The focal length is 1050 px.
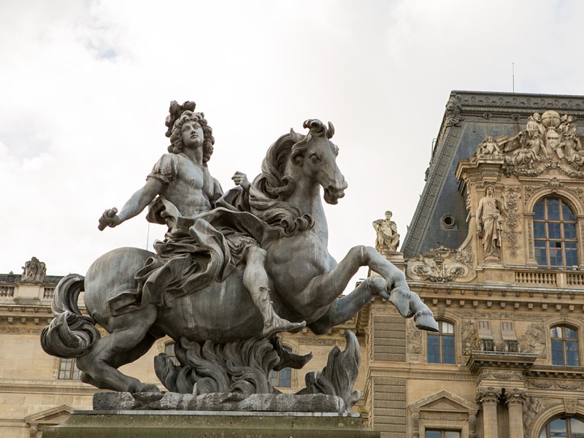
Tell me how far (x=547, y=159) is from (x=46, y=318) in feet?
67.6

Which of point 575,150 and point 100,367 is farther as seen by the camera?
point 575,150

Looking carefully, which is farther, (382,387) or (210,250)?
(382,387)

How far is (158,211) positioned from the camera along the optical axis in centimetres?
752

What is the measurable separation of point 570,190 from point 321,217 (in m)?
35.5

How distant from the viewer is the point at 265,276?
22.3 ft

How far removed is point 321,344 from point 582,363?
1003cm

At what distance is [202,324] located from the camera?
274 inches

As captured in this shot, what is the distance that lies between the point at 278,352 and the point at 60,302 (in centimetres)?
153

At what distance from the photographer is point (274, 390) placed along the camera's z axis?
7011 millimetres

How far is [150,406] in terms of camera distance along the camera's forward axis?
21.6 ft

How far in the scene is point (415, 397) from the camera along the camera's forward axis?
1492 inches

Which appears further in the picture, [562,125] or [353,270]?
[562,125]

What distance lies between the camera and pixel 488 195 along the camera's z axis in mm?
40834

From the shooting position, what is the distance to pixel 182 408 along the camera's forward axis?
259 inches

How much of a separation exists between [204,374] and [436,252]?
33962 mm

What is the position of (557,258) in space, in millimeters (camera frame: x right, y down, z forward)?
(10194, 1528, 40528)

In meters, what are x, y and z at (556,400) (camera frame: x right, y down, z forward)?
(9.47, 6.49, 37.75)

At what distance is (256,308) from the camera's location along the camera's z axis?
6921mm

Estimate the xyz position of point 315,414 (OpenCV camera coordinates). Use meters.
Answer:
(0.14, 1.19, 6.41)

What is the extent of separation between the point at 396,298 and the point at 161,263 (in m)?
1.60
